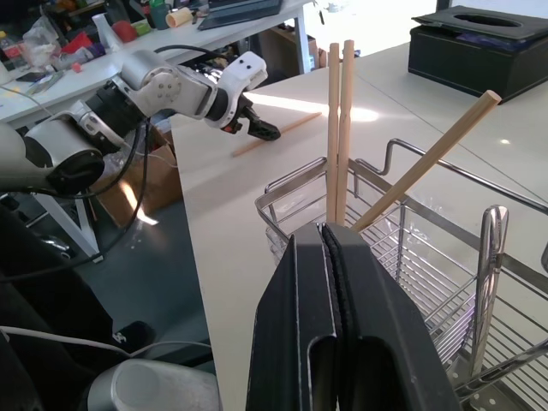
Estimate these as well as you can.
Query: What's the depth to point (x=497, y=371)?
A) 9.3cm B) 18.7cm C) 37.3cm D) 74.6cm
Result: B)
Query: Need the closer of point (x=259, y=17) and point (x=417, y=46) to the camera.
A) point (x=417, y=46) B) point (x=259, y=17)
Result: A)
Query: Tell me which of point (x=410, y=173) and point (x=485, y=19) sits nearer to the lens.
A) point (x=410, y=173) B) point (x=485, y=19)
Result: A)
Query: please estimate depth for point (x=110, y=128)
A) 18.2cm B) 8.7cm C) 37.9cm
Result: C)
